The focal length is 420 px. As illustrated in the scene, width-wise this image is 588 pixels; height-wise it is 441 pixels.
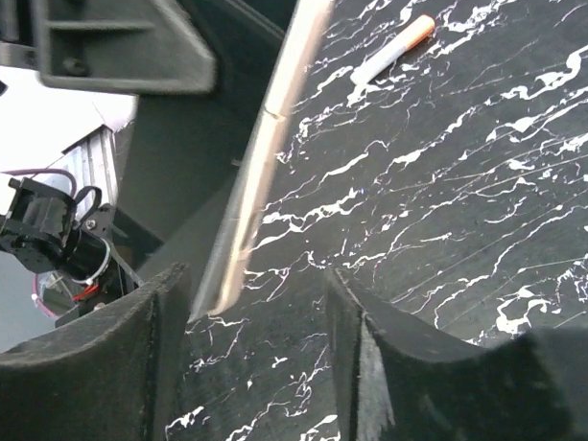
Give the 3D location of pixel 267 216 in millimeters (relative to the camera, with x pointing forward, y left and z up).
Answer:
(475, 31, 5)

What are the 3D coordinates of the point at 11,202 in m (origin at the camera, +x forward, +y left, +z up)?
(0.421, 0.297, 0.019)

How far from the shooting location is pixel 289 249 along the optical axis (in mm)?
441

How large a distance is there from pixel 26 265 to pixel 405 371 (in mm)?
513

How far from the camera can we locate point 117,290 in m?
0.51

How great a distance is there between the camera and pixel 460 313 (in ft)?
1.13

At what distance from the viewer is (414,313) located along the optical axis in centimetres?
35.8

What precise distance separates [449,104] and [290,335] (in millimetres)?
296

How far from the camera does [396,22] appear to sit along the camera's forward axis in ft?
1.82

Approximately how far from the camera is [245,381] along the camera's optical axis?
38.6 cm

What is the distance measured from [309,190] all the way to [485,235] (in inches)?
7.39

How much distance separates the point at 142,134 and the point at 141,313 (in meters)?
0.10

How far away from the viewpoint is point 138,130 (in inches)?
6.72

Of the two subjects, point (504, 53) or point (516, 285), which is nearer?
point (516, 285)

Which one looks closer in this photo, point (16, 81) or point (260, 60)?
point (260, 60)

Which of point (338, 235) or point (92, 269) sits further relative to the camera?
point (92, 269)

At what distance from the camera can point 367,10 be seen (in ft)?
1.94
